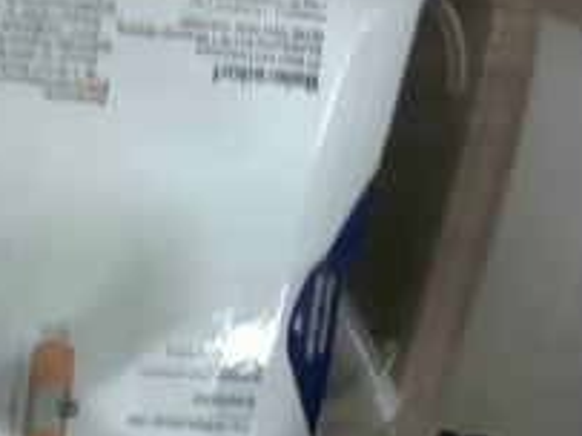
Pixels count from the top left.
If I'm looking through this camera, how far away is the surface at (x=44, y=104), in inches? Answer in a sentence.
In camera coordinates, the surface at (x=44, y=104) has a depth of 5.0 in.
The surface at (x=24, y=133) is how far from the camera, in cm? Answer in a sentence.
The range from the camera to the surface at (x=24, y=133) is 12.8 cm.
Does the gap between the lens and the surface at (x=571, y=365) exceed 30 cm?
nope
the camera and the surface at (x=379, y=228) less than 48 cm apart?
yep
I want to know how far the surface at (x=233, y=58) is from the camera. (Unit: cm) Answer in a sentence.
Seen from the camera, the surface at (x=233, y=58) lies at a depth of 13.1 cm.
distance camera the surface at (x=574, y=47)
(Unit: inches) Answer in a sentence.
From where the picture was taken, the surface at (x=574, y=47) is about 7.5 in away.
